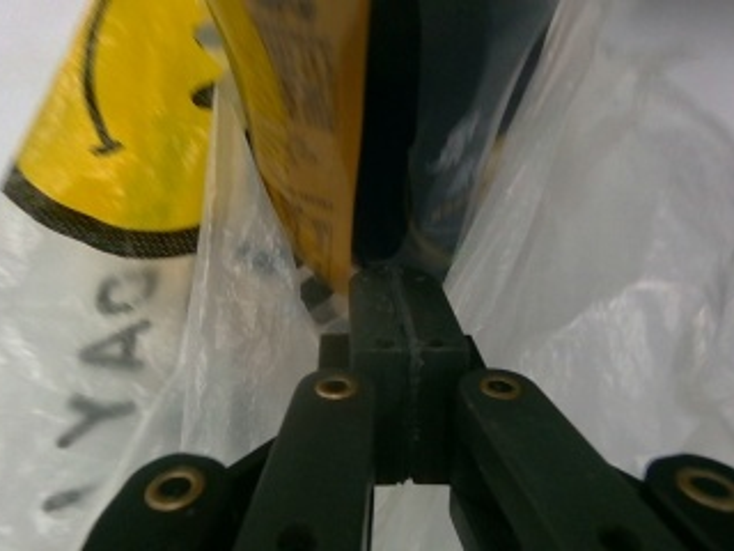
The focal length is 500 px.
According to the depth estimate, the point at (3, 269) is 15.6 centimeters from the camera.
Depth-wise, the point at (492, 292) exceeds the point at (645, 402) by 2.7 centimeters.
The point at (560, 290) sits 16.6 centimeters from the camera.
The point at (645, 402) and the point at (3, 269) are 19.8 centimeters apart.
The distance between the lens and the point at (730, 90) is 22.3 centimeters.
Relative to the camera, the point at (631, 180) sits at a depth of 18.6 centimeters.
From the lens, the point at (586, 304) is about 16.3 centimeters away.
